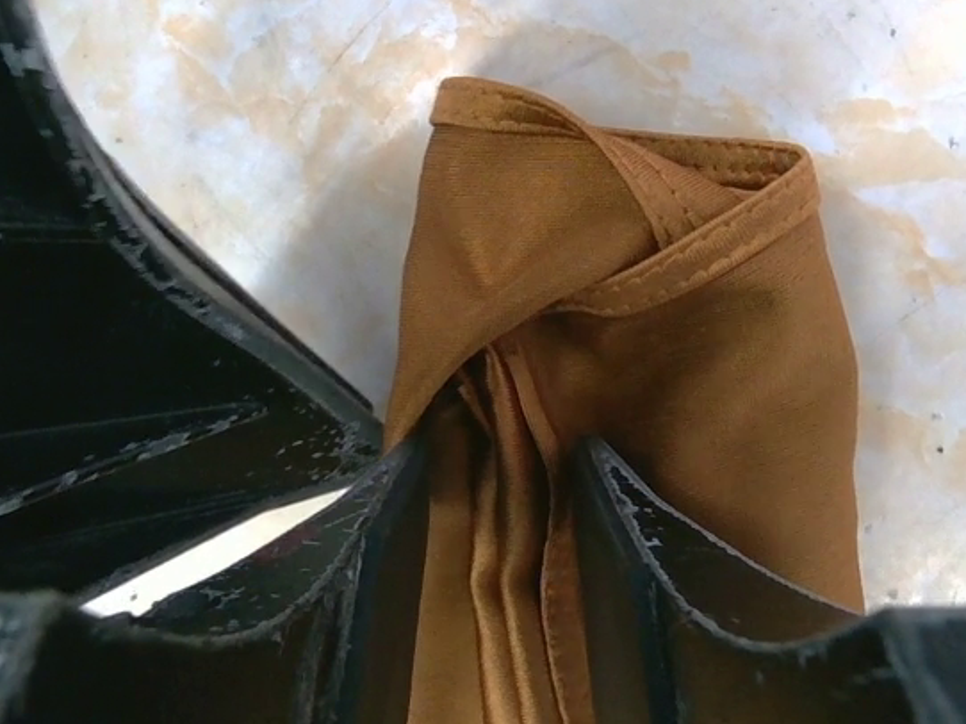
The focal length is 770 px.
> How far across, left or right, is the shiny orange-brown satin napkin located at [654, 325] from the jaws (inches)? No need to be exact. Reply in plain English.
1 in to the right to line up with the shiny orange-brown satin napkin located at [654, 325].
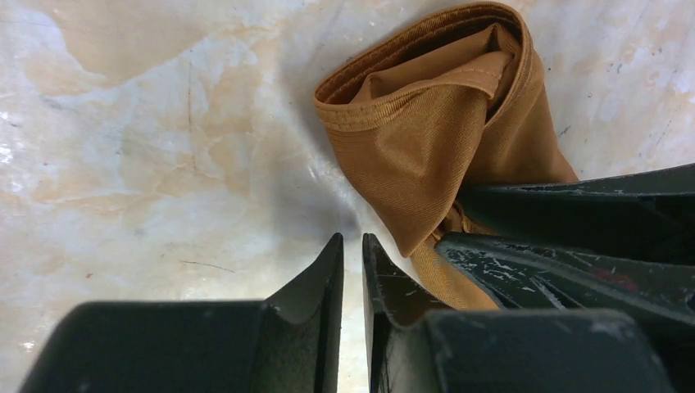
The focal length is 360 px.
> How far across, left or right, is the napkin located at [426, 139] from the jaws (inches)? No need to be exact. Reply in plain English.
1 in to the right to line up with the napkin located at [426, 139].
